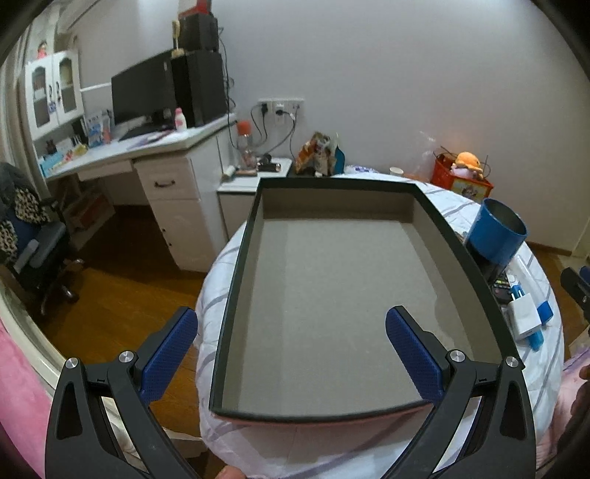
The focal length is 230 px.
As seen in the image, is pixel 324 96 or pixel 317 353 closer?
pixel 317 353

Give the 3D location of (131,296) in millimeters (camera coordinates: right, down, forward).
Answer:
(-895, 305, 1035)

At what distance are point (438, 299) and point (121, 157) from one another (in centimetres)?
113.2

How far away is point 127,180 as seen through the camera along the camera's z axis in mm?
1526

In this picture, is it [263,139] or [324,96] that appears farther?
[263,139]

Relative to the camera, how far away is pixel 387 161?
1.110 metres

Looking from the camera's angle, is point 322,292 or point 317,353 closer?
point 317,353

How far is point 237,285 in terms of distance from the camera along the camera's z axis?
0.577ft

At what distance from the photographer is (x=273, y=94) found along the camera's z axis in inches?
39.27

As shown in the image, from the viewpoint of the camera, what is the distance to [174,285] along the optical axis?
43.34 inches

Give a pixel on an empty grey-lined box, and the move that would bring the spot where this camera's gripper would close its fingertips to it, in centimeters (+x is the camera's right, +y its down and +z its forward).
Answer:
(342, 302), offset (5.2, 2.4, 8.0)

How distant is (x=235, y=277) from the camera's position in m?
0.173

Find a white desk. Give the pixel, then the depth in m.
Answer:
(148, 147), 0.712 m

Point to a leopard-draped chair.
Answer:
(33, 236)

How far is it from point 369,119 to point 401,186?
0.920 meters

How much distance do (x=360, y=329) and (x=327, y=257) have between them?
0.312 ft

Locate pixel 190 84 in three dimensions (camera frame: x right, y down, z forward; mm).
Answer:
(-415, -663, 720)

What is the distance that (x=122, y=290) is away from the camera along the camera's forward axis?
1.062 meters

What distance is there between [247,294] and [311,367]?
0.088 meters

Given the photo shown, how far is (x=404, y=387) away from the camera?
0.141 metres
